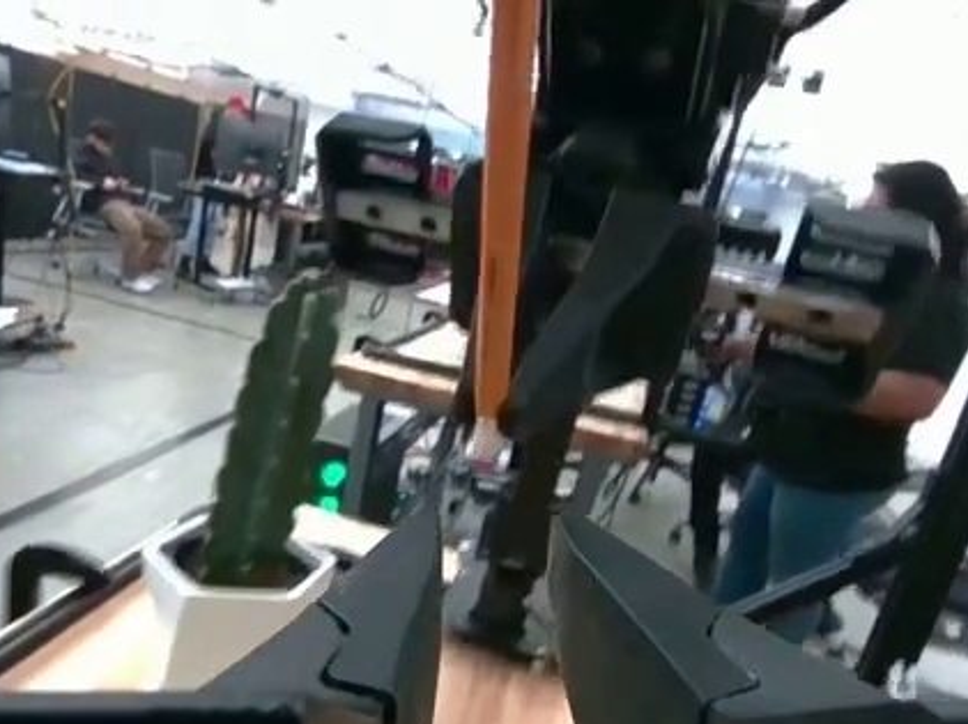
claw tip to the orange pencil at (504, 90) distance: 0.08 m
